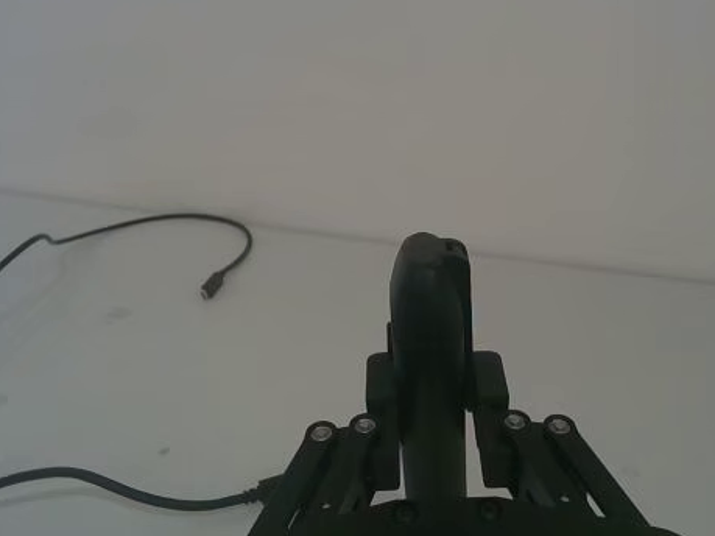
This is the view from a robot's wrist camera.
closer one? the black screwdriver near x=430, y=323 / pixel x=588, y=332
black screwdriver near x=430, y=323

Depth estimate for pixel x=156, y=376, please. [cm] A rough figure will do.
43

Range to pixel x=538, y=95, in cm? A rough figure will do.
51

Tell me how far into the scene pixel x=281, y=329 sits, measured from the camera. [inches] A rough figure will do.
19

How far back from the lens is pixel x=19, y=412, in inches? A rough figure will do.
16

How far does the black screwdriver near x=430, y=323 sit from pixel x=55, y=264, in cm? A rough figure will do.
52

